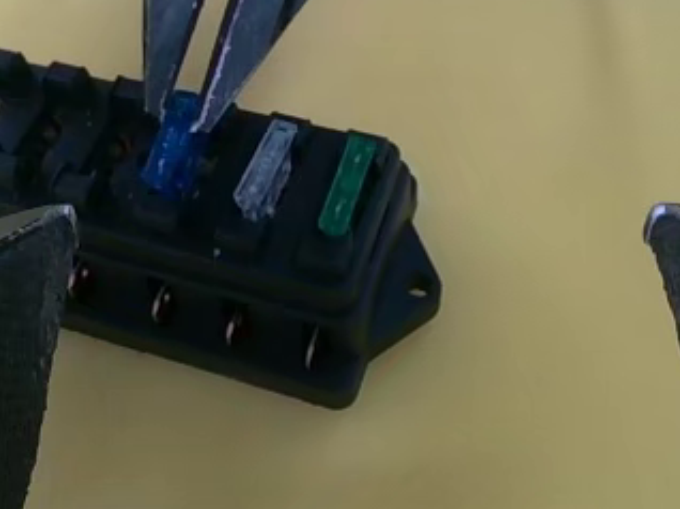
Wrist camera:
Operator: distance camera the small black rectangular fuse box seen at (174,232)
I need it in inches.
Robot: I'd say 6.2 inches.
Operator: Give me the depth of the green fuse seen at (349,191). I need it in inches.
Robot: Roughly 6.2 inches.
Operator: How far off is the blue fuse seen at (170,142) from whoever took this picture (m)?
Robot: 0.158 metres.
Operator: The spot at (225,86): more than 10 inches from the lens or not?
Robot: No
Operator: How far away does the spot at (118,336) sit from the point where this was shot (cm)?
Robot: Estimated at 17.4 centimetres.
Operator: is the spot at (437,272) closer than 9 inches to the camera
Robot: Yes
